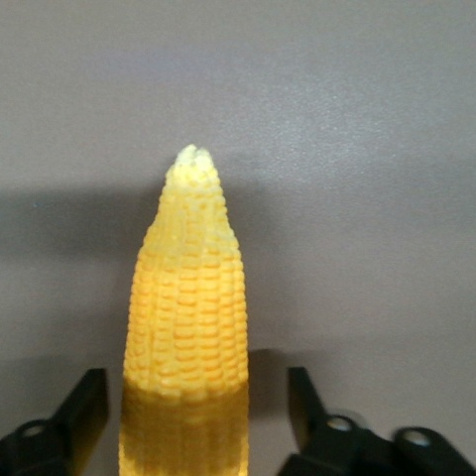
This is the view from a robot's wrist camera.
[request] in my own camera frame should I move up or down so I'm pointing straight at the corn
Return JSON.
[reply] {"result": "up"}
[request] From where this photo was taken, how far away is the corn (centimeters)? No need to be exact. Return JSON.
[reply] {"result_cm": 13}
